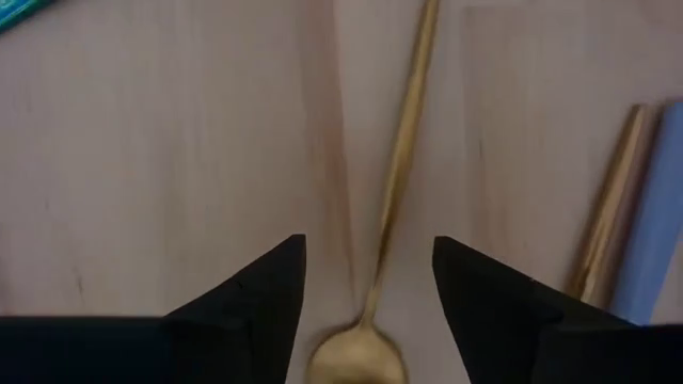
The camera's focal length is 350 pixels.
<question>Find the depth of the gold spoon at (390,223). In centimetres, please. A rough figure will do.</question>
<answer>About 13 centimetres from the camera.</answer>
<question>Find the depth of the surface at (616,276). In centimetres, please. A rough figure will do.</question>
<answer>About 13 centimetres from the camera.</answer>
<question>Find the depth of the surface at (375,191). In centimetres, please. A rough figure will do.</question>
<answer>About 13 centimetres from the camera.</answer>
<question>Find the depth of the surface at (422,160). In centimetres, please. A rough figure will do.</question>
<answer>About 13 centimetres from the camera.</answer>
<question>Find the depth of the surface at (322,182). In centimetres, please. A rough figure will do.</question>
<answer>About 13 centimetres from the camera.</answer>
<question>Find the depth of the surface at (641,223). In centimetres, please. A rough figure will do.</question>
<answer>About 13 centimetres from the camera.</answer>
